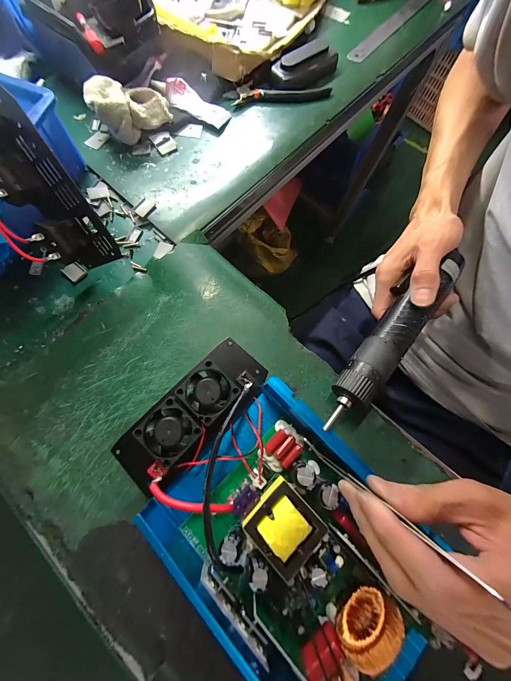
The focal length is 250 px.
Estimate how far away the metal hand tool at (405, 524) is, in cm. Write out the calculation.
Edge pixels: (307, 444), (504, 602)
Actual span across the line of sight ~ 15.7 cm
Span in pixels = sqrt((504 - 307)**2 + (602 - 444)**2) = 253 px
Distance = focal length * actual span / span in pixels = 250 * 15.7 / 253 = 15.5 cm
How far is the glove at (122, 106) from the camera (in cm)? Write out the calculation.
Edge pixels: (90, 77), (139, 140)
Actual span across the line of sight ~ 10.2 cm
Span in pixels = sqrt((139 - 90)**2 + (140 - 77)**2) = 80 px
Distance = focal length * actual span / span in pixels = 250 * 10.2 / 80 = 31.9 cm
